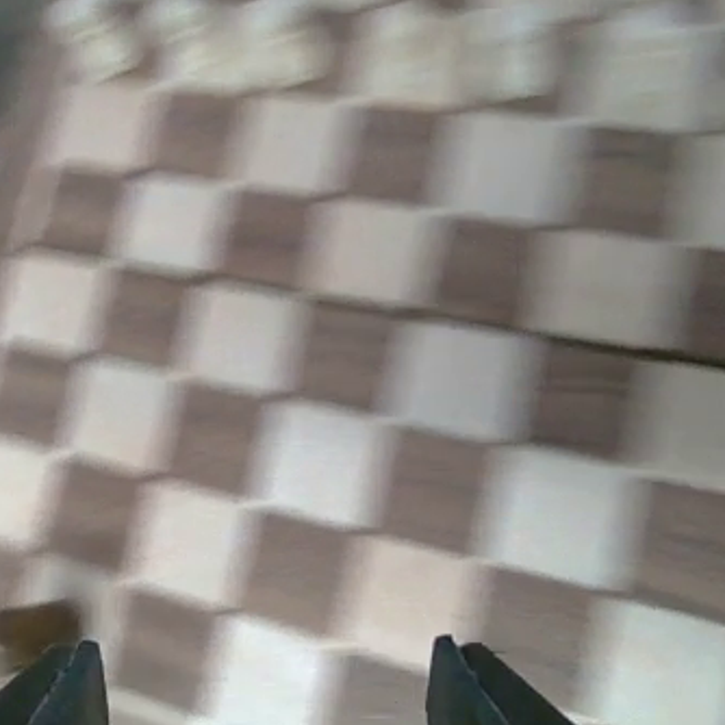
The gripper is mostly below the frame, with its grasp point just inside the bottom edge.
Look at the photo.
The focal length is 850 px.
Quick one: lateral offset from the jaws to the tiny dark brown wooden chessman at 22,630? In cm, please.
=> 7.0 cm left
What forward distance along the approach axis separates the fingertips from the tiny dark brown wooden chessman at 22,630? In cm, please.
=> 12.0 cm
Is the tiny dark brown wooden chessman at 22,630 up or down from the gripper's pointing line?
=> down
